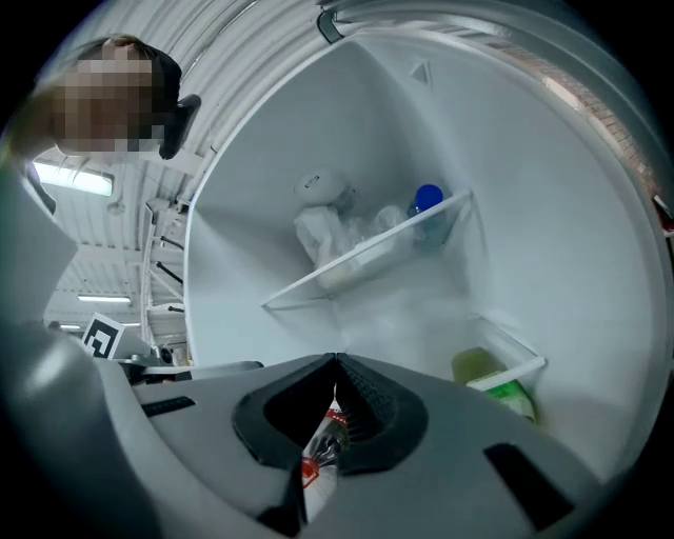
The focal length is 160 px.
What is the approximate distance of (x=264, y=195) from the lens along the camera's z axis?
298mm

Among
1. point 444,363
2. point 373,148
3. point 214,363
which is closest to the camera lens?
point 214,363

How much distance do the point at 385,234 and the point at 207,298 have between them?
1.058 ft

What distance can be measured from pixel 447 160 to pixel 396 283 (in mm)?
355

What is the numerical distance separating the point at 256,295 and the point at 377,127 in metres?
0.417

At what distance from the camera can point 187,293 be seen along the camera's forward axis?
22.0 cm

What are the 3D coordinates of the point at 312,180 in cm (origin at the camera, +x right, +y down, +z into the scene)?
(-4.9, -18.7, 30.2)

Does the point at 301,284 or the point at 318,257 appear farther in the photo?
the point at 318,257

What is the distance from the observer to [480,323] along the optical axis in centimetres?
31.0

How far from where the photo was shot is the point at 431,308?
1.294 ft

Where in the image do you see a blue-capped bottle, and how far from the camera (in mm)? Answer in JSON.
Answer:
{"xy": [428, 200], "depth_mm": 208}

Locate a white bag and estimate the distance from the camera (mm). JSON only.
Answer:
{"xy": [324, 237], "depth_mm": 363}

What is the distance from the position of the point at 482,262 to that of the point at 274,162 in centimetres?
39.0

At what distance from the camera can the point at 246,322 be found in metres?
0.292

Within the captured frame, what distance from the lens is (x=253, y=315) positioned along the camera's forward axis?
0.310 meters

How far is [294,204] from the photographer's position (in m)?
0.348

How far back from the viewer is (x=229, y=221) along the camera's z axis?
32.0cm

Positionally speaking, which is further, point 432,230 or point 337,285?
point 337,285

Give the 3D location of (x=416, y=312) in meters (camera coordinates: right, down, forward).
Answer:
(0.227, 0.117, 0.415)
